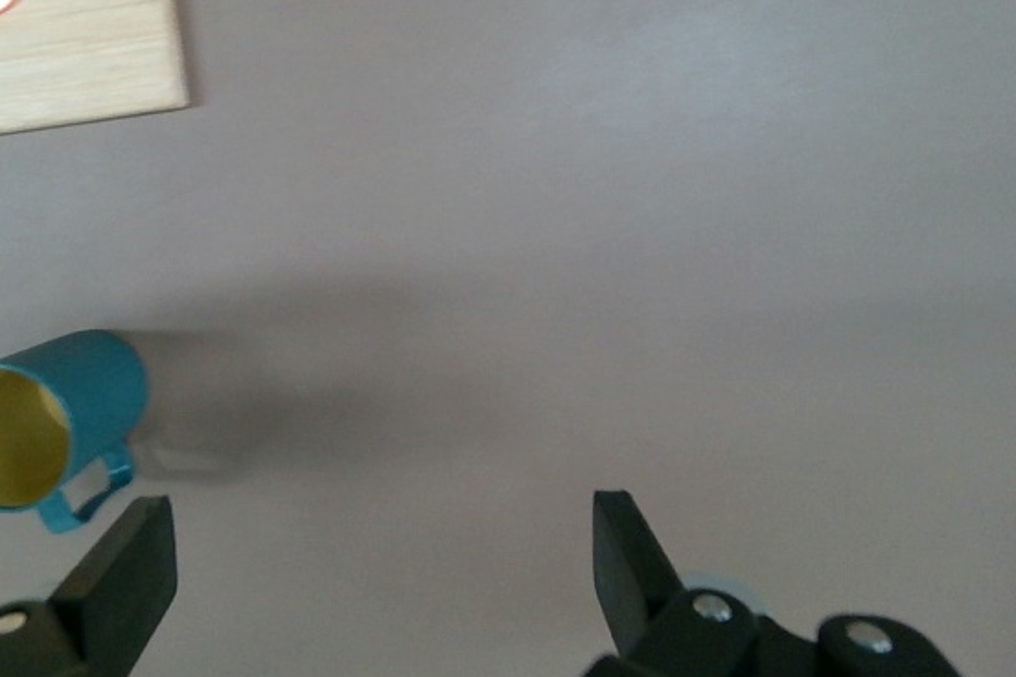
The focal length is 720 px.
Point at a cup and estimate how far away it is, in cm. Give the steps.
Location: (19, 422)
Endpoints: (19, 353), (77, 526)
Span in the image = √((77 − 19)² + (526 − 353)²) = 182 px
True span ≈ 10.2 cm
Distance = focal length × true span ÷ span in the image = 720 × 10.2 ÷ 182 = 40.4 cm
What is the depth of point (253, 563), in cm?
47.6
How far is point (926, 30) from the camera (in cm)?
41.9
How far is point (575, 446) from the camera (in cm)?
45.6
